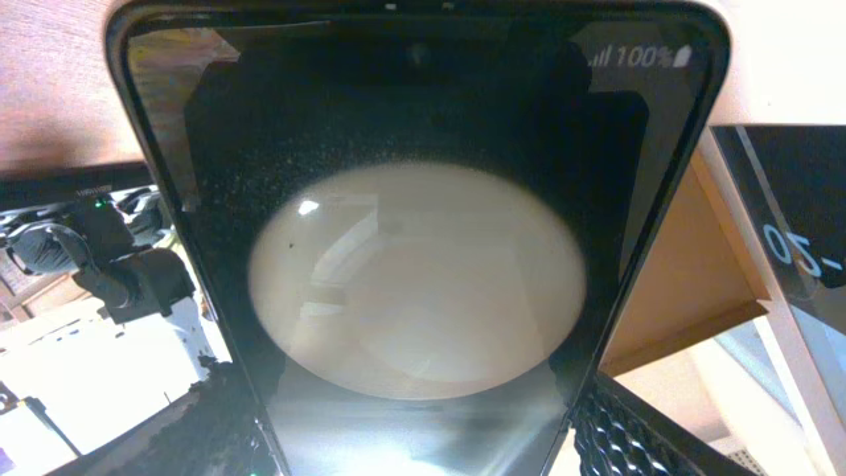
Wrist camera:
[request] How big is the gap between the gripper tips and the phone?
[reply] Estimated at 5.7 centimeters.
